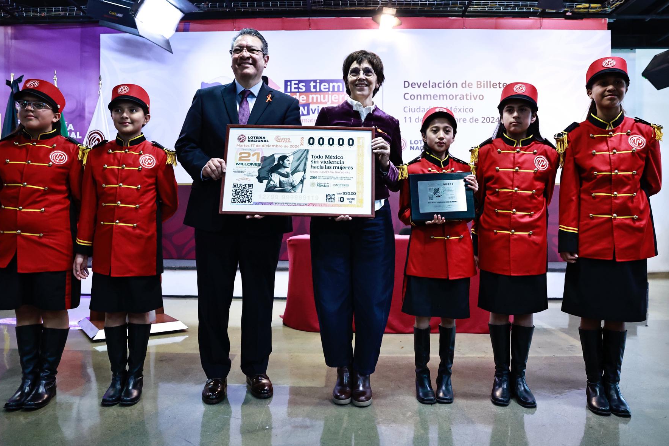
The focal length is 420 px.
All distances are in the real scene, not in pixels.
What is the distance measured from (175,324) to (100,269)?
1.79 metres

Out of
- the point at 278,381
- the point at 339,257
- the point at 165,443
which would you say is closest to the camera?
the point at 165,443

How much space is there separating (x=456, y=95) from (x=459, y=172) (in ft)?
12.5

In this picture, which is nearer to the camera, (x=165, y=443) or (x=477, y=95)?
(x=165, y=443)

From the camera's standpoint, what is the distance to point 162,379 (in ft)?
8.43

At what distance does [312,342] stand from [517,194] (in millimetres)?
2022

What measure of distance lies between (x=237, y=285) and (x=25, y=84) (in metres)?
3.56

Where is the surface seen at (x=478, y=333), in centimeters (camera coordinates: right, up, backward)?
(126, -96, -367)

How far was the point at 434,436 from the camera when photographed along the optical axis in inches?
73.2

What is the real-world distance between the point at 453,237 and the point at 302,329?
2.04 metres

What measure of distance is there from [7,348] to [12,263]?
1.61 metres

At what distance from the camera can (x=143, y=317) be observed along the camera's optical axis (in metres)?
2.26

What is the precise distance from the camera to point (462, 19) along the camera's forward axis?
5.69m

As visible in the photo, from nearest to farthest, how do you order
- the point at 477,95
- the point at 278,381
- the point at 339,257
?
1. the point at 339,257
2. the point at 278,381
3. the point at 477,95

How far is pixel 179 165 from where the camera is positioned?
5.53 m

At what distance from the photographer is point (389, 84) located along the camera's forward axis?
5568 mm

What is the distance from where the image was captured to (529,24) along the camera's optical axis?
565cm

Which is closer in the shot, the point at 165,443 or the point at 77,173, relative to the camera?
the point at 165,443

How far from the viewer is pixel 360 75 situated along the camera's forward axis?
2147 mm

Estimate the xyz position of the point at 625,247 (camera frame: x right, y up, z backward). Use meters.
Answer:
(1.39, -0.12, -1.99)

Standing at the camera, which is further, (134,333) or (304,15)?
(304,15)

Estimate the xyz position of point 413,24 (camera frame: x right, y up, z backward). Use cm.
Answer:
(106, 265, -568)

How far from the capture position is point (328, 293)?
2.16 meters
